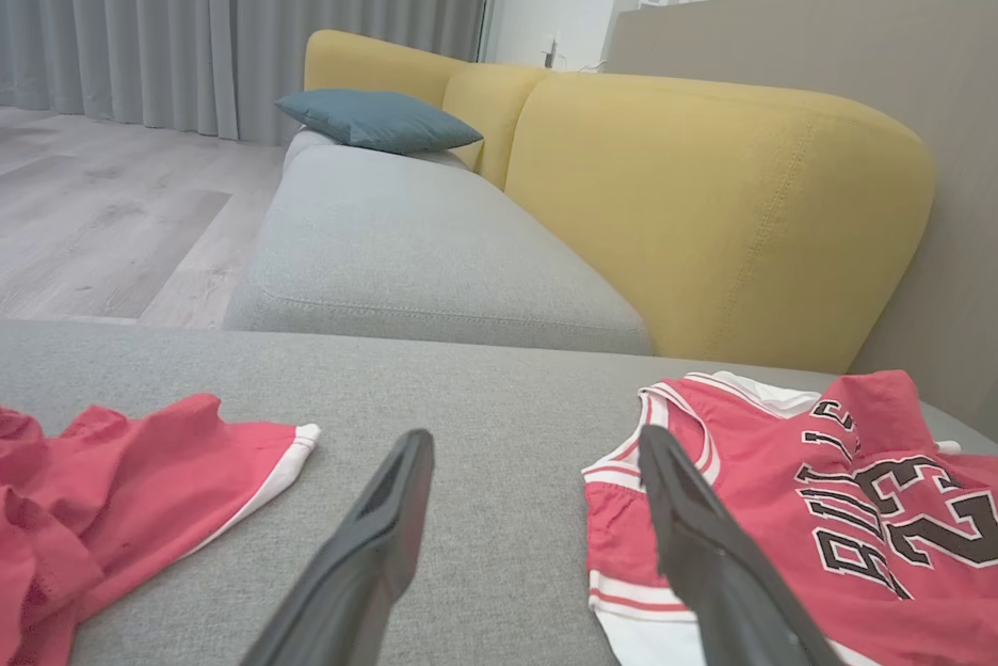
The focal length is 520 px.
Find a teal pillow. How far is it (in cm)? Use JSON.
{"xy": [377, 120], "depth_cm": 149.8}
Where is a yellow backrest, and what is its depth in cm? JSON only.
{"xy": [724, 206], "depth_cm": 69.0}
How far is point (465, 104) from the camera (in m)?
2.053
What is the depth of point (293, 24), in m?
2.918
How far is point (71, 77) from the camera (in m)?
2.697
